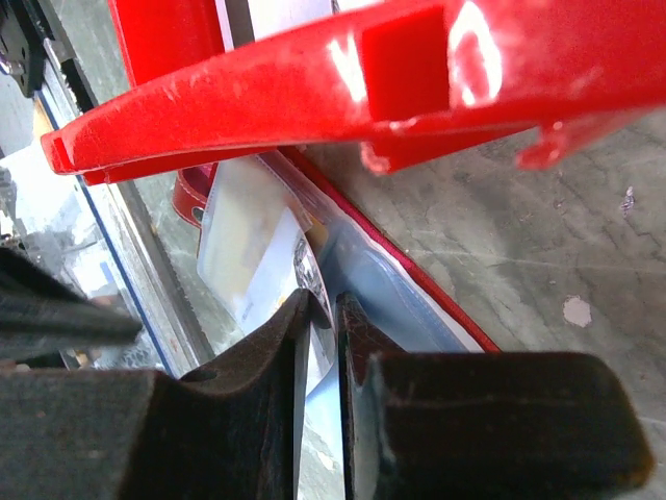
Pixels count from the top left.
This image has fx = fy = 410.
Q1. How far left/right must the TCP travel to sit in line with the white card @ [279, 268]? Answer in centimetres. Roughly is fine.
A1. My estimate is 2 centimetres left.

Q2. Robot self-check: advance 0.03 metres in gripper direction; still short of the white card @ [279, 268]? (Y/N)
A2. N

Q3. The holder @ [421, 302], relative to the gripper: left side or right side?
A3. Right, no doubt.

